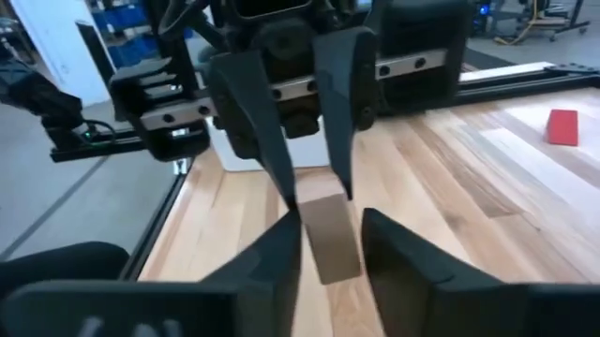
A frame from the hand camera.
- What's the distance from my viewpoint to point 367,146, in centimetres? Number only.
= 47.3
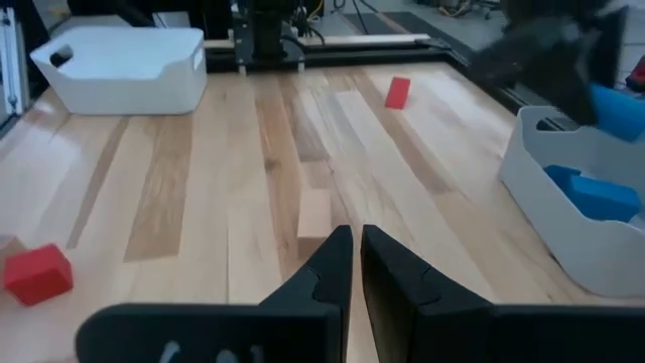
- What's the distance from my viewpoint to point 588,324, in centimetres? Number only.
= 3.4
